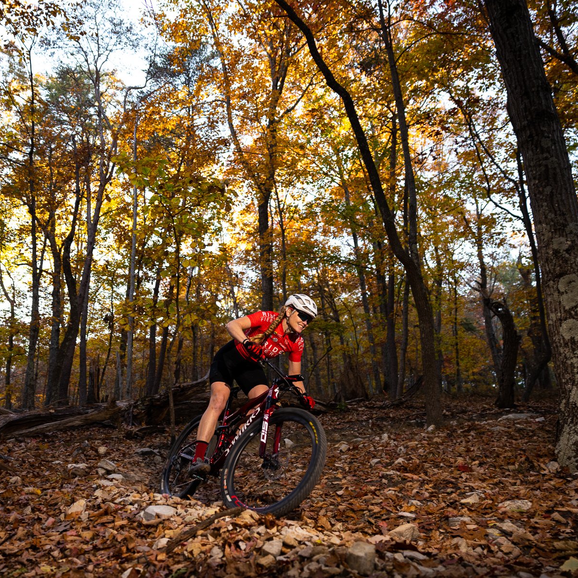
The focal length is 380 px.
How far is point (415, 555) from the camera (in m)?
2.477
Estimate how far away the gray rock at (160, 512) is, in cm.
344.7
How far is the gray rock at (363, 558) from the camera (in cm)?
227.1
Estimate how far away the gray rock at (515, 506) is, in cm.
350.2
